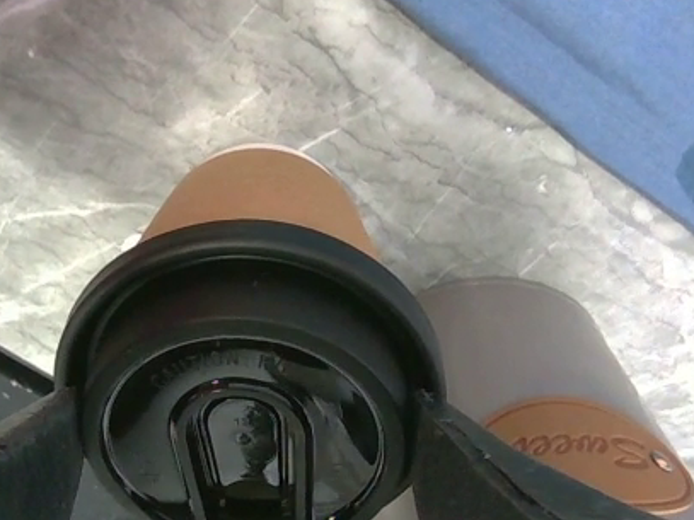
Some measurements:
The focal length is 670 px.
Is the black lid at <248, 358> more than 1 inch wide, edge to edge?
Yes.
